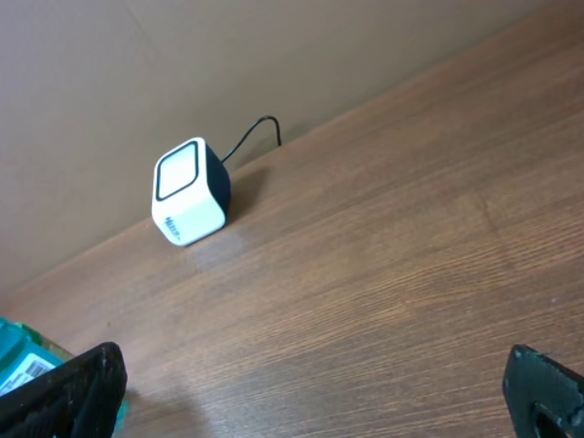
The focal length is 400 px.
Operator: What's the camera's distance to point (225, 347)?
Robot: approximately 0.347 m
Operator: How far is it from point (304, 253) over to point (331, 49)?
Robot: approximately 0.332 m
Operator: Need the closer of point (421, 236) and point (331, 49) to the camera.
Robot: point (421, 236)
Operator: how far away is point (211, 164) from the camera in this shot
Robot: approximately 0.527 m
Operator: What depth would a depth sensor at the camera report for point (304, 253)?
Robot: approximately 0.382 m
